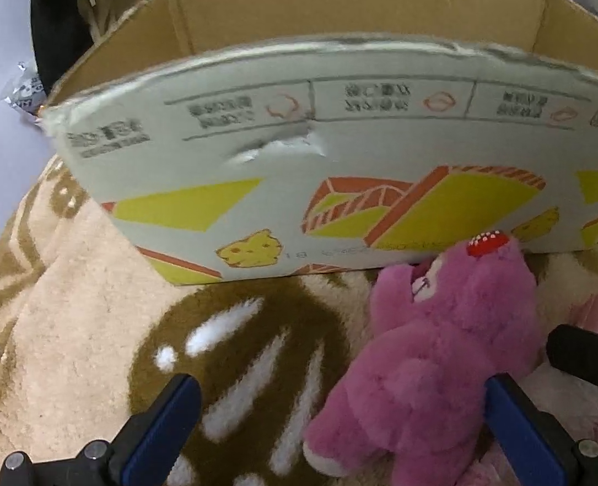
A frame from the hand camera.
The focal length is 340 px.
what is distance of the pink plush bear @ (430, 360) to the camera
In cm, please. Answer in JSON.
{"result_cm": 9.7}

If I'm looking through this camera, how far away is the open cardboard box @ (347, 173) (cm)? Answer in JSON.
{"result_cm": 10.1}

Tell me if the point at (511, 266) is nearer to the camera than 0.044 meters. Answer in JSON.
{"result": false}

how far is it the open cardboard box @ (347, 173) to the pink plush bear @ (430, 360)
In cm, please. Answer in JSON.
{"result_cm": 6.4}

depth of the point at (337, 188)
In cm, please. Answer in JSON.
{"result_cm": 10.7}

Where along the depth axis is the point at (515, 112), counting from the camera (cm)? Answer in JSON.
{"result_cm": 7.6}

